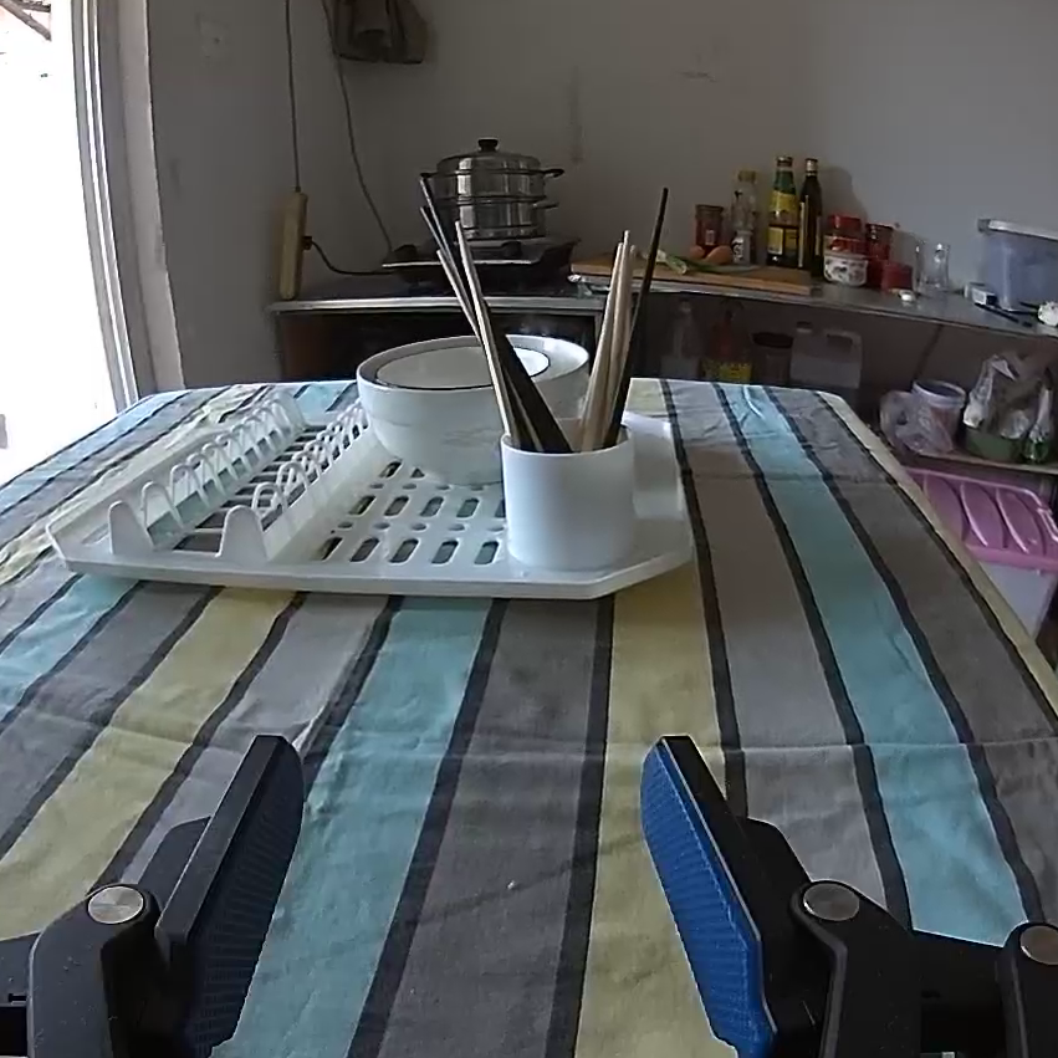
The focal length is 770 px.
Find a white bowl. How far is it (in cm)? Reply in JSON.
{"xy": [425, 398], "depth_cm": 44.1}
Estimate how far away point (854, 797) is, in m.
0.240
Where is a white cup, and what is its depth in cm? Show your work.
Pixel: (571, 505)
Opposite edges: (505, 507), (634, 499)
Span in pixels = √((634 - 505)² + (507 - 499)²) = 129 px
Physical span ≈ 6.4 cm
Depth = focal length · physical span / span in pixels = 770 · 6.4 / 129 = 38.2 cm
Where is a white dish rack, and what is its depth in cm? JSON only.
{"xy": [343, 521], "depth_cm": 45.8}
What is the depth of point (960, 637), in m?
0.318
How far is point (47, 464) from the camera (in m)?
0.632
